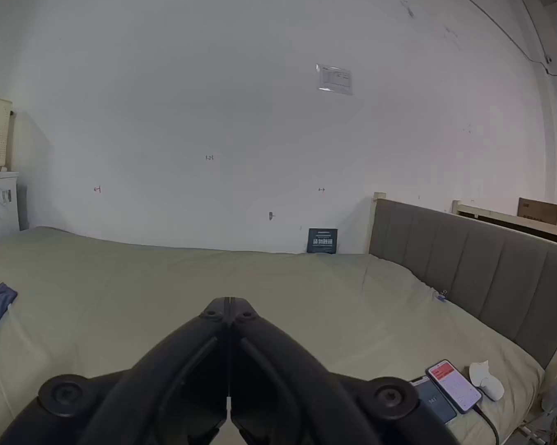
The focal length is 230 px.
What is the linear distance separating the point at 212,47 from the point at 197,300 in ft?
4.120

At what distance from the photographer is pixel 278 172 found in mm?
1231

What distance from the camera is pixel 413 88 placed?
4.272ft

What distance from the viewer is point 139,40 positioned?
0.893m

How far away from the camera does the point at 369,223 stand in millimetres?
1400

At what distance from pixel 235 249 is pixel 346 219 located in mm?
667

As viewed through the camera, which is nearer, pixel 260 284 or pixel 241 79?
pixel 260 284

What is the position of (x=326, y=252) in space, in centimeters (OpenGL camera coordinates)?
(28.5, -18.0, -138.1)

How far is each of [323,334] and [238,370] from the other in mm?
572

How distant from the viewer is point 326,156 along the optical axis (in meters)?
1.268

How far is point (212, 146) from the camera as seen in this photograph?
112.9 centimetres

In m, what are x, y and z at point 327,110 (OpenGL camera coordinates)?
(0.300, 0.619, -1.215)

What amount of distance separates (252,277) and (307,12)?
1526 mm

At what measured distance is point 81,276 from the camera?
0.621 metres

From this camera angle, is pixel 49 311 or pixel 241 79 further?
pixel 241 79

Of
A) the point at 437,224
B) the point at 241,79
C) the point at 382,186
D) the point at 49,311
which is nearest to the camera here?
the point at 49,311

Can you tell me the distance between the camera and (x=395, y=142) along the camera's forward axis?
4.415 feet

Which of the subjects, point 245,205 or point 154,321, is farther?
point 245,205

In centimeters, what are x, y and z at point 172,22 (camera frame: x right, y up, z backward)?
(-55.9, 115.9, -90.9)

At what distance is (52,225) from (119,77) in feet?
3.420

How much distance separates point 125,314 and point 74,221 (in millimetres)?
1003

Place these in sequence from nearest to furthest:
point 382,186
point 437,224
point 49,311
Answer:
point 49,311 < point 437,224 < point 382,186

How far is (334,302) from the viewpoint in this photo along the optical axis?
75.6cm
